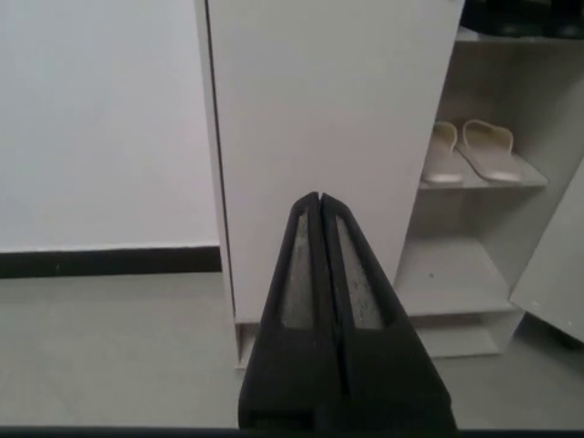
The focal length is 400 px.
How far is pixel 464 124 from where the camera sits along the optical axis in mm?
648

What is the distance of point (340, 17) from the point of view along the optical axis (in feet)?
1.109

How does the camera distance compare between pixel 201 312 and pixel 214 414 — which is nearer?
pixel 214 414

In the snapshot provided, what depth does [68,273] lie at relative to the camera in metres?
0.769

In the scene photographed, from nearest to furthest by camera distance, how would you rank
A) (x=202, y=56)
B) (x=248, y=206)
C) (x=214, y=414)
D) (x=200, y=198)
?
(x=202, y=56), (x=248, y=206), (x=214, y=414), (x=200, y=198)

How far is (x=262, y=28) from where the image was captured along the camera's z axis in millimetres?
334

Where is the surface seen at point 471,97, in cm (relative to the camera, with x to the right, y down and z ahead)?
(29.5, -19.9, 65.5)

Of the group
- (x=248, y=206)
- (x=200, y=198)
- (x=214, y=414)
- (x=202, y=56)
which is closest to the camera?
(x=202, y=56)

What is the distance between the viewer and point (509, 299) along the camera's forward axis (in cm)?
62.4

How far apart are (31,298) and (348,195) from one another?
2.166 ft

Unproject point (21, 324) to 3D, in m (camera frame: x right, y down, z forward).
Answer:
(-0.492, 0.191, 0.706)

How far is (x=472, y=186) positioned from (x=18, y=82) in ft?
2.212

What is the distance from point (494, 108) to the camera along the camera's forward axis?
0.662 m

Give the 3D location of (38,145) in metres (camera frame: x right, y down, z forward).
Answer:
(-0.413, -0.120, 0.637)

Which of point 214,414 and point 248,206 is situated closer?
point 248,206

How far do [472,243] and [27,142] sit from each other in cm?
78.2

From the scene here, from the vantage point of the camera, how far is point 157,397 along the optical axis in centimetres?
61.5

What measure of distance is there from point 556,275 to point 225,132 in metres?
0.490

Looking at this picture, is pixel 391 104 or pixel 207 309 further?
pixel 207 309

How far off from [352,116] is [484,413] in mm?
523

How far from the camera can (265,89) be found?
1.194 ft

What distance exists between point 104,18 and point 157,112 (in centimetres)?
14.3

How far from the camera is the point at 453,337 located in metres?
0.702
